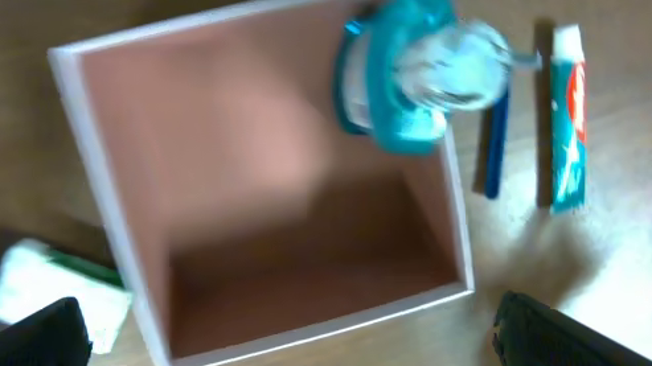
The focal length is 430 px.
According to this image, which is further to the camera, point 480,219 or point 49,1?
point 480,219

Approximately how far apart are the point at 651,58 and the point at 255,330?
1.219 ft

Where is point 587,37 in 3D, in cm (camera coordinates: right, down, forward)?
(20.5, -11.5, 34.4)

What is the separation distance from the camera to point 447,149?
0.813ft

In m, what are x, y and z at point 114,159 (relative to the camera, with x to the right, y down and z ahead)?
(-0.126, -0.014, 0.248)

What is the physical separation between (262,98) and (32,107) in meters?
0.16

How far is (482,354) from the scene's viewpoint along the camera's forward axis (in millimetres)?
389

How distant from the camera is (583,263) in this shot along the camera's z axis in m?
0.39

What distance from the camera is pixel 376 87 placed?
19.0cm

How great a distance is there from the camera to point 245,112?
311 millimetres

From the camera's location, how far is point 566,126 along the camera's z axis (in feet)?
1.11

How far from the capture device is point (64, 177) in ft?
0.99

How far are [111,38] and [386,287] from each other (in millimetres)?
213

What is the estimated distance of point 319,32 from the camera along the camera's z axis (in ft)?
1.01

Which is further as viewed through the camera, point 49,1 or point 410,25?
point 49,1

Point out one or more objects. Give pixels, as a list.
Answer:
- green-and-white soap box (58, 291)

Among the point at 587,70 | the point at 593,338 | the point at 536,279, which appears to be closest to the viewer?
the point at 593,338

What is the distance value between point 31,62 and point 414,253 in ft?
1.00
